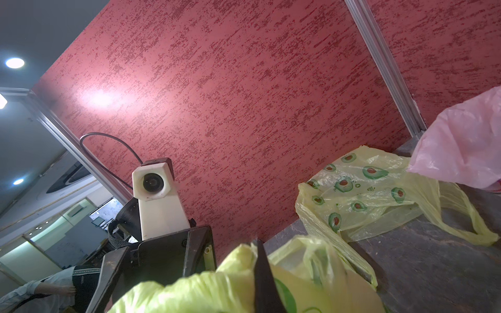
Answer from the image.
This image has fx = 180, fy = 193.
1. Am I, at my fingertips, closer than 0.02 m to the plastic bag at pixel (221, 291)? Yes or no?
no
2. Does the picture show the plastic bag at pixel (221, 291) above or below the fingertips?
below
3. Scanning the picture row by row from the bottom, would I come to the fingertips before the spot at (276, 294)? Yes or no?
no
